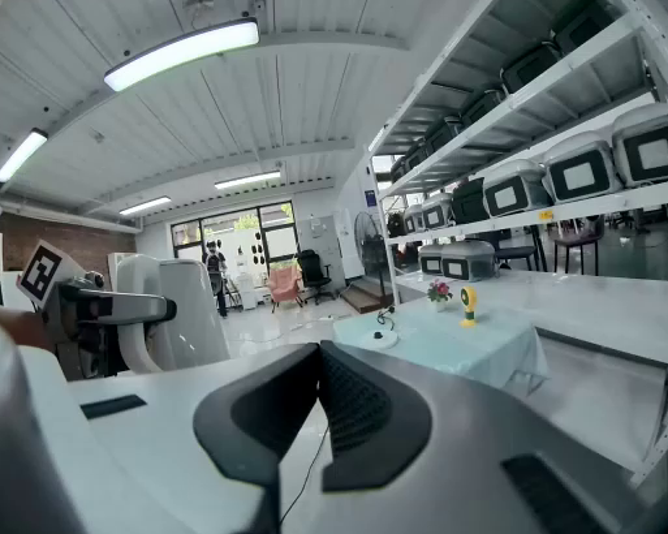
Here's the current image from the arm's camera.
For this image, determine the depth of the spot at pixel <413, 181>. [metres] Its depth is about 1.42 metres.
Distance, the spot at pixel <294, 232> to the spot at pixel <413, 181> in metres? Looks like 3.82 metres.
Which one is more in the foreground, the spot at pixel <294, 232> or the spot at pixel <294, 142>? The spot at pixel <294, 142>, it seems.
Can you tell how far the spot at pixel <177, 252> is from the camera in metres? Around 4.30 metres.
